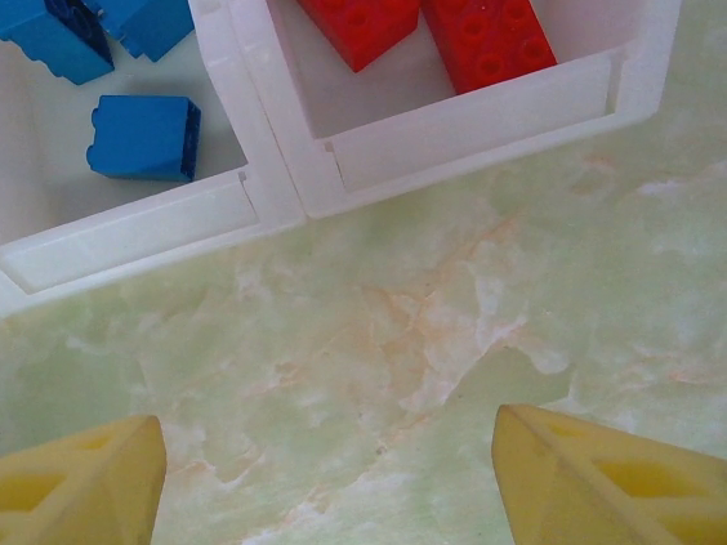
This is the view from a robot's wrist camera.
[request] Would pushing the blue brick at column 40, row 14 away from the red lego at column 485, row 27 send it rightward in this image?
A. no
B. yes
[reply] A
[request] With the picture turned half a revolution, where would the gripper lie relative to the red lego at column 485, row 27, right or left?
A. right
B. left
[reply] A
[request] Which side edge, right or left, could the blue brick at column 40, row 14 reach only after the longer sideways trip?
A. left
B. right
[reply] B
